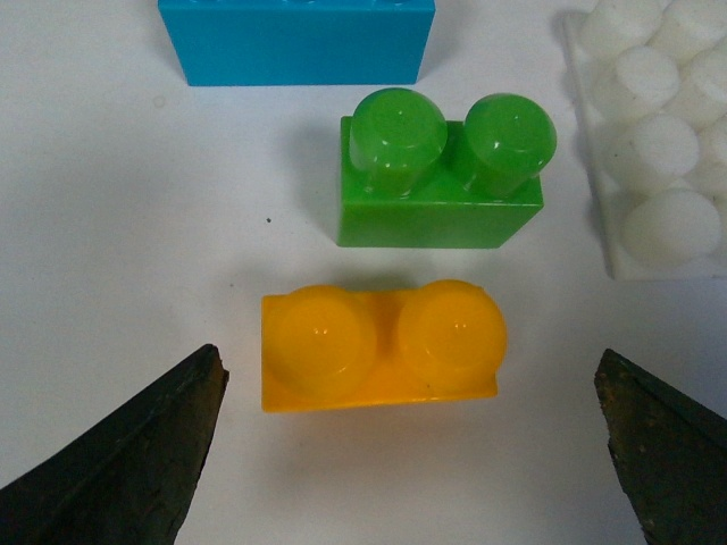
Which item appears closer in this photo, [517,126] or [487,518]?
[517,126]

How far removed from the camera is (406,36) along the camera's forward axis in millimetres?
165

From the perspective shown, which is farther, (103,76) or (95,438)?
(103,76)

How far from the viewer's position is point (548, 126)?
0.124 m

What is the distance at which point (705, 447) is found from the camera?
72 mm

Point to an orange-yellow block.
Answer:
(381,346)

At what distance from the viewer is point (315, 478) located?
14.1 centimetres

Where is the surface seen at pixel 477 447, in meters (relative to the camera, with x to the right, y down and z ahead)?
(0.038, 0.056, 0.150)

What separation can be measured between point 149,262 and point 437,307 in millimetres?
108

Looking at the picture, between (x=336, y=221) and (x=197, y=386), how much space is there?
8.4cm

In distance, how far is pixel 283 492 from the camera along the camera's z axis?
13.9 centimetres

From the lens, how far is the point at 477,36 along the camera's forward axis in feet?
0.673

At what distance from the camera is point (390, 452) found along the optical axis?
0.146 meters

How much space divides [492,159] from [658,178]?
0.271 feet

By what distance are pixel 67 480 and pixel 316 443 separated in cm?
9.0

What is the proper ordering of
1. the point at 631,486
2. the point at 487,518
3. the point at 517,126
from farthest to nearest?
the point at 487,518
the point at 517,126
the point at 631,486

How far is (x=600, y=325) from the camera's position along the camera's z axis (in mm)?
167

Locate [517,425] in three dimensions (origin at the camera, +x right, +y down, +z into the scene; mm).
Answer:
(53, 50, 153)
